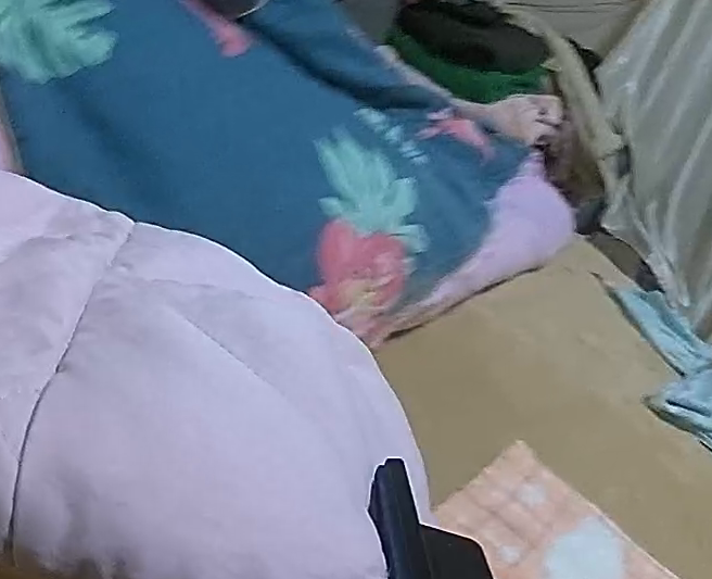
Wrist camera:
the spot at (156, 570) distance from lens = 7 cm
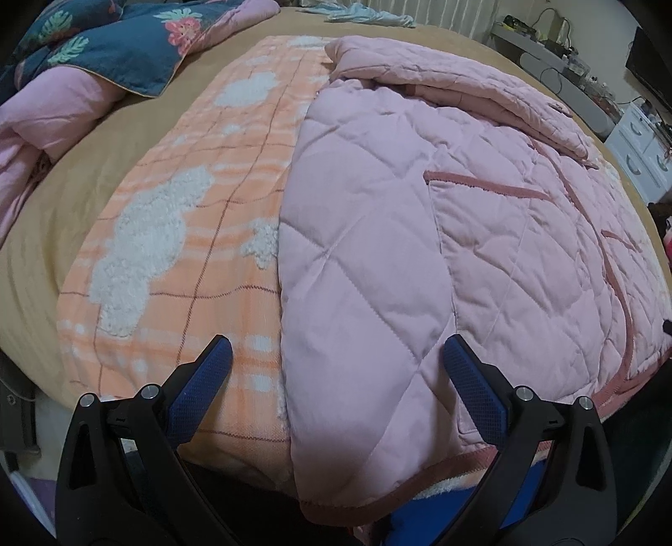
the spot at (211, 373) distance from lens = 9 cm
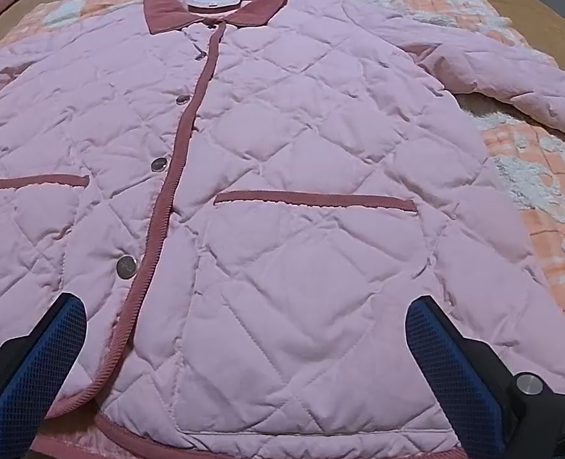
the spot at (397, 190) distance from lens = 28 cm
